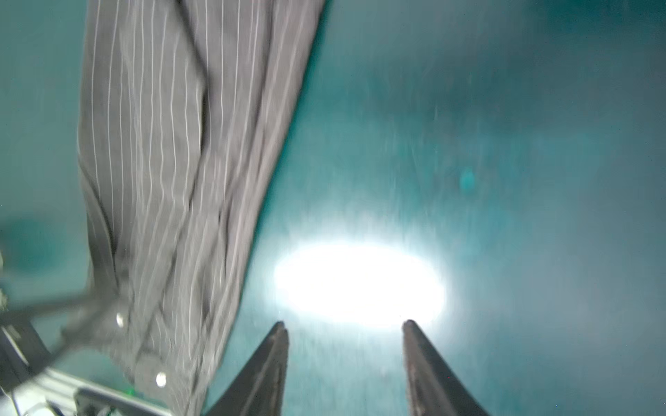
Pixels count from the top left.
With respect to the white button near column 160, row 379, does a rightward slide of the gripper in the camera image move it away from it or toward it?
=> away from it
Should a planner that only sees the right half of the picture be able to grasp the white button near column 160, row 379?
=> no
